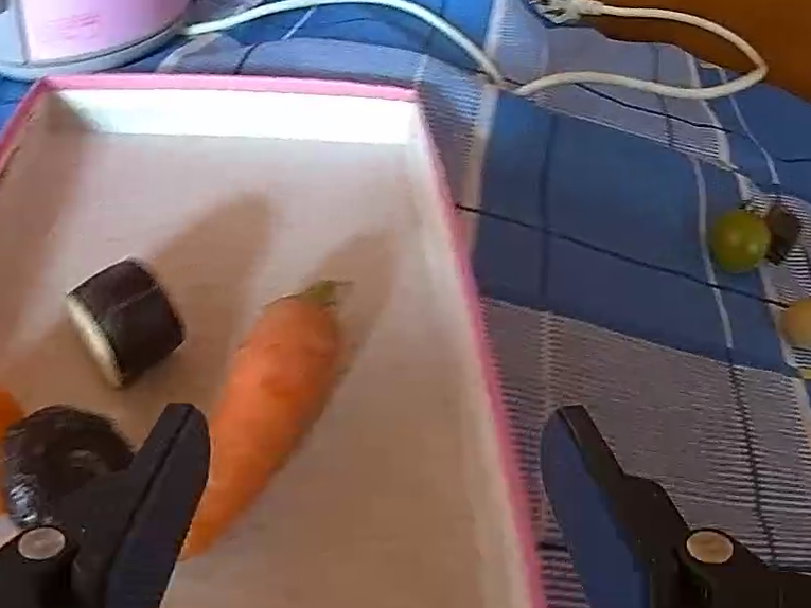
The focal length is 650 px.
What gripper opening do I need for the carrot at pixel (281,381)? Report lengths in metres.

about 0.027 meters

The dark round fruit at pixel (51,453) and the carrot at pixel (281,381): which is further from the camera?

the carrot

